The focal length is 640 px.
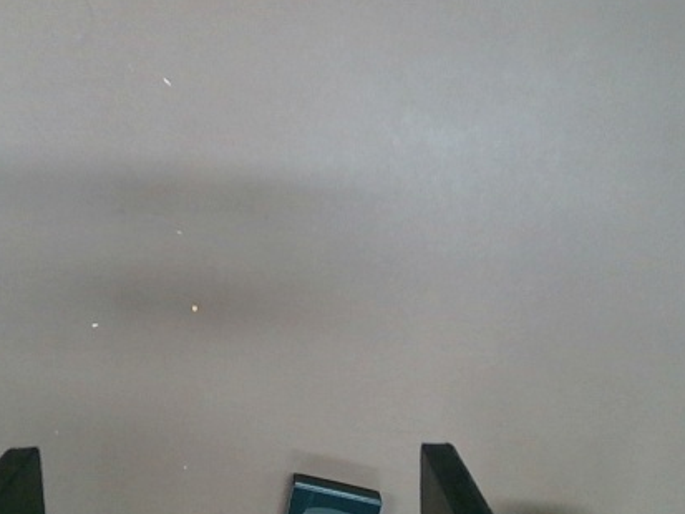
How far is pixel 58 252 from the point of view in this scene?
0.493 m

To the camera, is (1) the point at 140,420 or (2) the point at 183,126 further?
(1) the point at 140,420

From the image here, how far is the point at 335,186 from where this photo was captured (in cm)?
49.2

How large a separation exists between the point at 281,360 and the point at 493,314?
168 millimetres

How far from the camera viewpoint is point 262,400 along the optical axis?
20.34 inches

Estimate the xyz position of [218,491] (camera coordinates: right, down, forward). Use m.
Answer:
(-0.103, 0.192, 0.527)

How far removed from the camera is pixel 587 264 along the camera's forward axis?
50.7 cm

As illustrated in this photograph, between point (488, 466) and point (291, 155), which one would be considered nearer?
point (291, 155)

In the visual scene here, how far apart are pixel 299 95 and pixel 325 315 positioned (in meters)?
0.171

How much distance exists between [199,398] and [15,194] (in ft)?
0.723

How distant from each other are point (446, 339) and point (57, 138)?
0.343 metres

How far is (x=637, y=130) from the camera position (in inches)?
19.38

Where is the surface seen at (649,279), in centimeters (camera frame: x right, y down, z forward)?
(22.9, 1.6, 51.0)

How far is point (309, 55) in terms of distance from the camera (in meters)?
0.476

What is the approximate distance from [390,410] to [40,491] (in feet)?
1.304

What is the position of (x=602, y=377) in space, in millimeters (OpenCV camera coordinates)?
(198, 92, 520)

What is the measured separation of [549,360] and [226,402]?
25.5cm

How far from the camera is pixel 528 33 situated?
47.9 cm

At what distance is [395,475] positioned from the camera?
529 mm

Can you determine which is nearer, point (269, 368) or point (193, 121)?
point (193, 121)

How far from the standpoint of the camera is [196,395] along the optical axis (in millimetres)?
514
